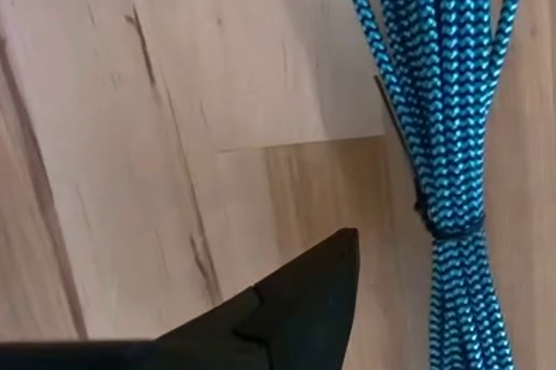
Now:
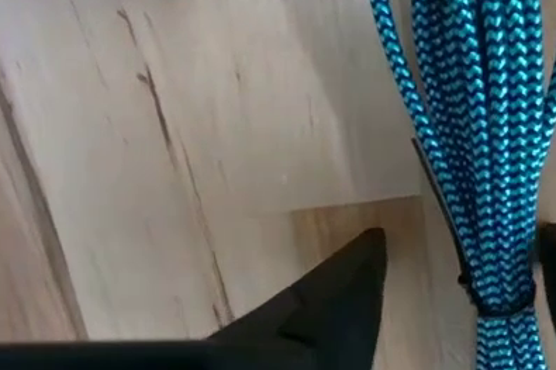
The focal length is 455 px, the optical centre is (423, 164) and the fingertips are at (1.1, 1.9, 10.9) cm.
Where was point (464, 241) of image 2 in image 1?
[420, 170]
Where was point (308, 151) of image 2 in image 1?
[282, 92]
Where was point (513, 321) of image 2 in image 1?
[463, 243]
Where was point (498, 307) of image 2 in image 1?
[450, 230]
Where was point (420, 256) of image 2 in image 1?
[382, 189]
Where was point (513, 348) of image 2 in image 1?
[463, 269]
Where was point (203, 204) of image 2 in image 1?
[182, 138]
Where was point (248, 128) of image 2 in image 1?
[227, 71]
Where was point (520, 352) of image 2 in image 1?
[469, 273]
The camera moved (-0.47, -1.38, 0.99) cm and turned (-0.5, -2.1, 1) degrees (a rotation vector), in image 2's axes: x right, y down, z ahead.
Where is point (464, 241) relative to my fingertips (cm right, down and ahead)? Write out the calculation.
Match in image 1: (420, 170)
Lens distortion: small
With the camera's turn undone = (420, 170) rotated by (0.5, 2.1, -1) degrees = (437, 166)
Disparity in y = 166 - 241 = -75 px
Pixels from centre = 166 - 164 = 2 px
Depth = (focal length · move down - pixels from centre · move ahead) / disparity = (455 · (-1.38) - 2 · 0.99) / (-75) = (-627.9 - 1.98) / (-75) = -629.88 / (-75) = 8.4 cm
Right of the camera = (x - centre x) · depth / focal length = (464 - 423) · 8.4 / 455 = 0.8 cm
Down from the camera = (y - centre y) · depth / focal length = (241 - 164) · 8.4 / 455 = 1.4 cm
Offset = (right, down, depth) - fingertips = (0.8, 1.4, 8.4) - (1.1, 1.9, 10.9) = (-0.3, -0.5, -2.5) cm
Is that point where the fingertips would close? maybe
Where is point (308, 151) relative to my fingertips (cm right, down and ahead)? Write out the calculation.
Match in image 1: (282, 92)
Lens distortion: small
With the camera's turn undone = (282, 92) rotated by (0.5, 2.1, -1) degrees = (299, 91)
Disparity in y = 91 - 151 = -60 px
Pixels from centre = 91 - 164 = -73 px
Depth = (focal length · move down - pixels from centre · move ahead) / disparity = (455 · (-1.38) - (-73) · 0.99) / (-60) = (-627.9 - (-72.27)) / (-60) = -555.63 / (-60) = 9.3 cm
Right of the camera = (x - centre x) · depth / focal length = (308 - 423) · 9.3 / 455 = -2.4 cm
Down from the camera = (y - centre y) · depth / focal length = (151 - 164) · 9.3 / 455 = -0.3 cm
Offset = (right, down, depth) - fingertips = (-2.4, -0.3, 9.3) - (1.1, 1.9, 10.9) = (-3.5, -2.2, -1.6) cm
Is that point where the fingertips would close? no
